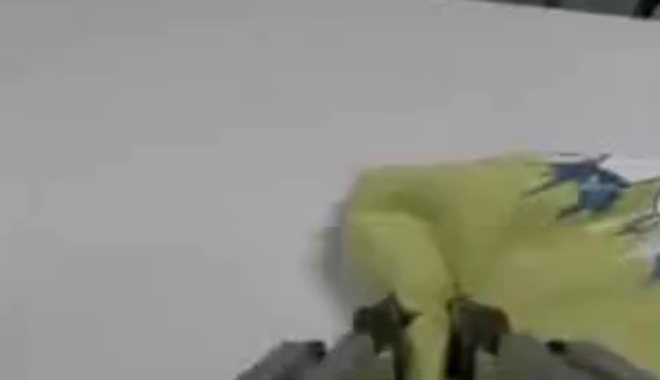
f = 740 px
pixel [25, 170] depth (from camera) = 12 inches
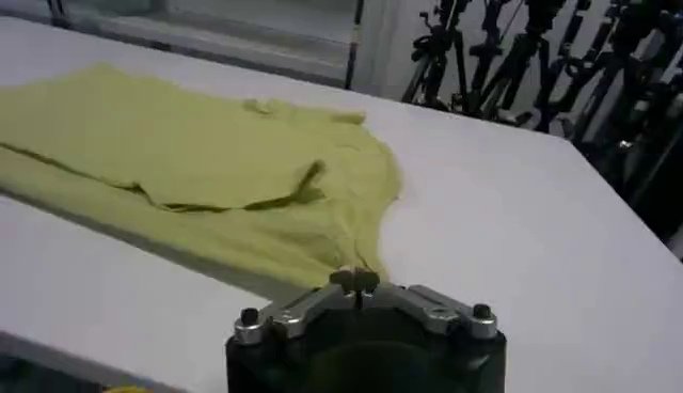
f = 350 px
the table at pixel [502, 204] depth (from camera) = 16 inches
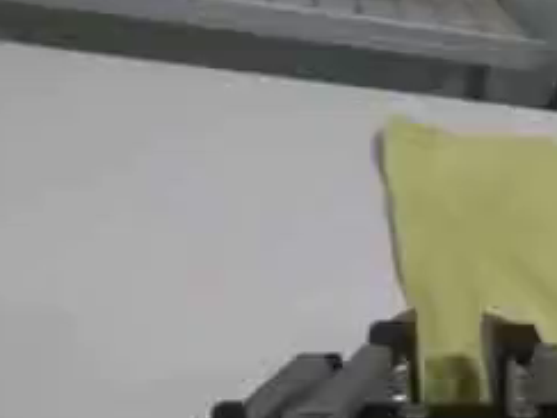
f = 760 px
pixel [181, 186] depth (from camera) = 14 inches
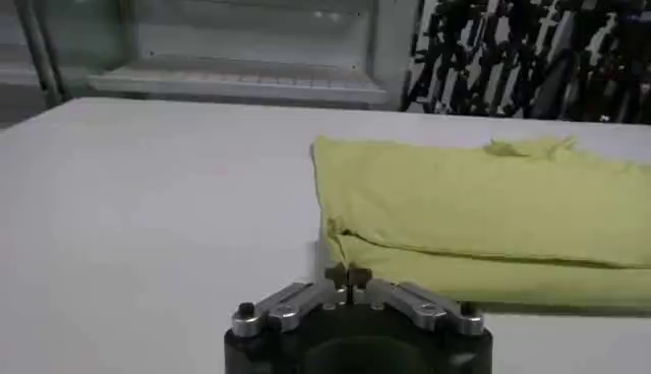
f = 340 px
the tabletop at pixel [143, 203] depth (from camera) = 12 inches
